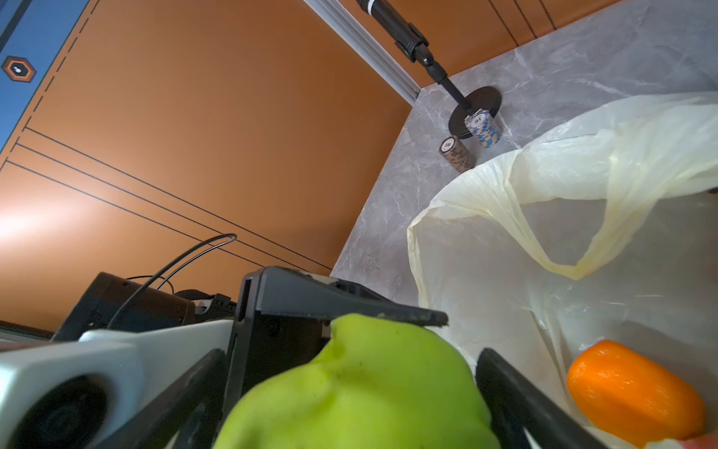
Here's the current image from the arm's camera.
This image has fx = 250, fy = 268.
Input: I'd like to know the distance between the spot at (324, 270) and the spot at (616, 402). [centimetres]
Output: approx. 68.1 cm
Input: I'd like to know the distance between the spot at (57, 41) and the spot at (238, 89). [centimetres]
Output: approx. 33.7 cm
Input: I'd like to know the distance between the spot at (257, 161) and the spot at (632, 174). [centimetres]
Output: approx. 69.9 cm
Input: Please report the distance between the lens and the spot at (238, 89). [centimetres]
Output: approx. 65.1 cm
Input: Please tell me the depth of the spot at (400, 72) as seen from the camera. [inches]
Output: approx. 31.9 in
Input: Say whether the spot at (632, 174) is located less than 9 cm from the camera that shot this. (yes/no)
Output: no
